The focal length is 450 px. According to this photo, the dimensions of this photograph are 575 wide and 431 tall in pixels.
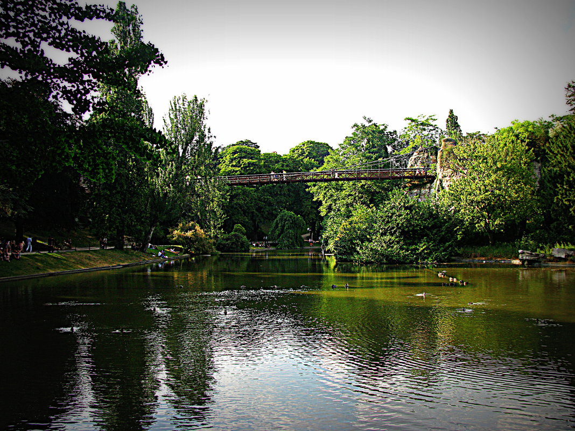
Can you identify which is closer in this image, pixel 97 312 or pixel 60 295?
pixel 97 312

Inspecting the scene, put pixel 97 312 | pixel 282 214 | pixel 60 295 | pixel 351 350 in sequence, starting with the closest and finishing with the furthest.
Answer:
1. pixel 351 350
2. pixel 97 312
3. pixel 60 295
4. pixel 282 214

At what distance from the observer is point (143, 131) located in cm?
1119

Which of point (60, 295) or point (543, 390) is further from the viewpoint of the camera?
point (60, 295)

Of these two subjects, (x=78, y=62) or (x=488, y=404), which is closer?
(x=488, y=404)

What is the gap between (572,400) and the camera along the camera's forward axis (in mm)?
5770

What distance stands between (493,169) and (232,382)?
36430mm

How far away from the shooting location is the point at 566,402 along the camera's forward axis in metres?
5.71

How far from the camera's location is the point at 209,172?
4616cm

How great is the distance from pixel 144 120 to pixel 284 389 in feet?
119

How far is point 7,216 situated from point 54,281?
7.42 meters

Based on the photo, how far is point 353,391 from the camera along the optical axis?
618 cm

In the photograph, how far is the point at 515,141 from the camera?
38875mm

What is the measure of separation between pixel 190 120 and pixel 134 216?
40.1 ft

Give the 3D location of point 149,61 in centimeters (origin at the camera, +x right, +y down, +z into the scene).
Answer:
(-351, -392, 1145)

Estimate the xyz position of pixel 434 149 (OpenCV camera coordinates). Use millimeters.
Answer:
(18397, -8304, 56438)

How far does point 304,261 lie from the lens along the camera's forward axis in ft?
121

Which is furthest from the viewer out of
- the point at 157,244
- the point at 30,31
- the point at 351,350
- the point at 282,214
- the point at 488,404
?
the point at 282,214

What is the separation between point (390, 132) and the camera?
7769 centimetres

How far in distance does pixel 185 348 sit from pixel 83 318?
468 centimetres

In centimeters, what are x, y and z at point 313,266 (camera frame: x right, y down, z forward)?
(178, 350, 3077)

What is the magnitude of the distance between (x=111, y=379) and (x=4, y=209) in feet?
71.5

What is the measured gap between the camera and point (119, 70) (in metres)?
11.5
